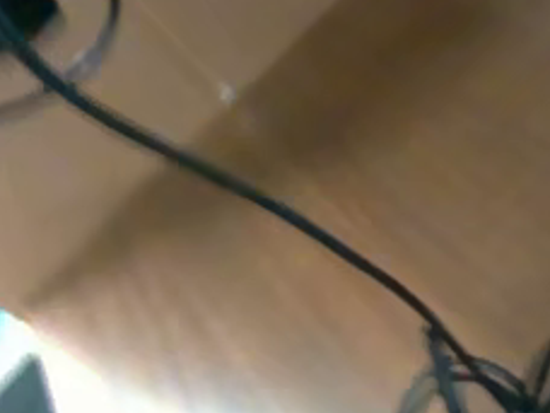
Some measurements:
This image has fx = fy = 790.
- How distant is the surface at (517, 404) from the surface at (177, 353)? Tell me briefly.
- About 15.5 inches.
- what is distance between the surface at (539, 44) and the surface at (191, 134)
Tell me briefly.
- Around 19.1 inches.
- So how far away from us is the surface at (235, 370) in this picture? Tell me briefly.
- Close to 29.8 inches.
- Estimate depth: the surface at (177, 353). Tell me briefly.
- Its depth is about 32.5 inches.
